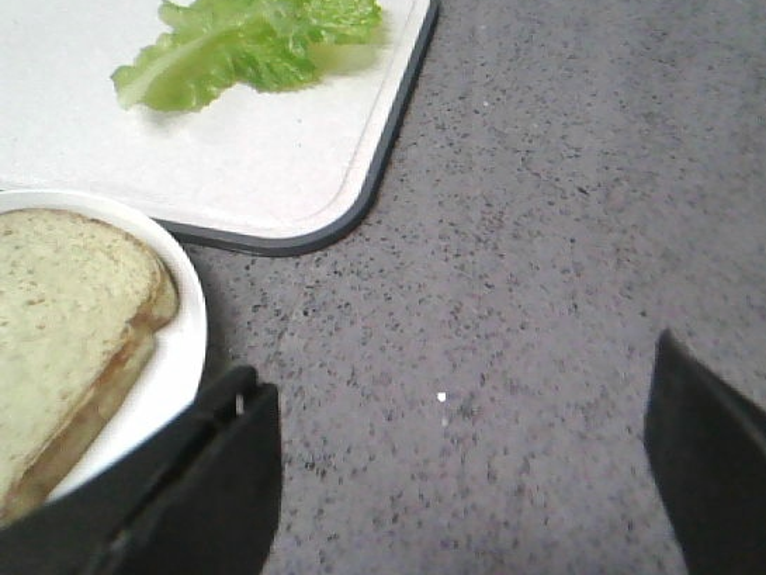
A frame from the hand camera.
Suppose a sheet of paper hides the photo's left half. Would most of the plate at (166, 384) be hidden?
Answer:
Yes
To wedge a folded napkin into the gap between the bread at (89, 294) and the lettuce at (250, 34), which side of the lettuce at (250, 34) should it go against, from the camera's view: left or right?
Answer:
Left
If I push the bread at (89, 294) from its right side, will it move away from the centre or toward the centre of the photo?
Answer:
Away from the centre
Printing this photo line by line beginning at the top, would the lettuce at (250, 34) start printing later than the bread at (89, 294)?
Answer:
No
